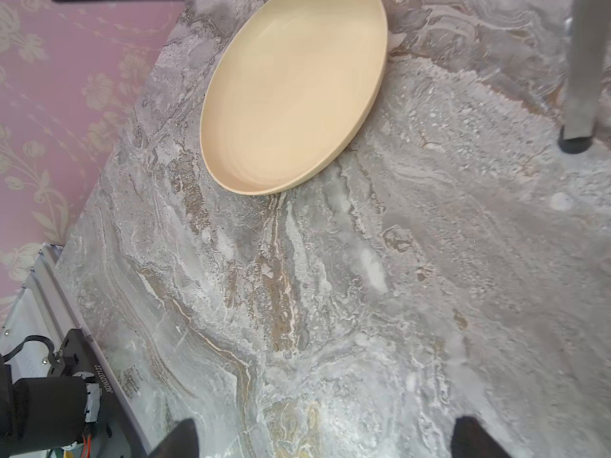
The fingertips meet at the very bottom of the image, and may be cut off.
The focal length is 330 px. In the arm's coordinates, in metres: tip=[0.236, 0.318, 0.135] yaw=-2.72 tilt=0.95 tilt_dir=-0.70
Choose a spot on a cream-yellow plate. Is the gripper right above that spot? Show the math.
Cream-yellow plate: pixel (299, 72)
Spot straight below the gripper: (429, 405)
Offset right in the picture ~ -0.089 m
Offset up in the picture ~ 0.275 m
Picture right, in the arm's axes = (cos(yaw), sin(yaw)) = (cos(-2.72), sin(-2.72)) = (-0.912, -0.409)
Picture up, in the arm's axes = (-sin(yaw), cos(yaw)) = (0.409, -0.912)
Move = offset right * picture right + offset up * picture up = -0.089 * (-0.912, -0.409) + 0.275 * (0.409, -0.912) = (0.194, -0.214) m
Target = tip + move = (0.236, 0.318) + (0.194, -0.214) = (0.430, 0.104) m
Length of the move = sqrt(0.194**2 + (-0.214)**2) = 0.289 m
Lined up (within 0.02 m)? 0.289 >= 0.02, so no
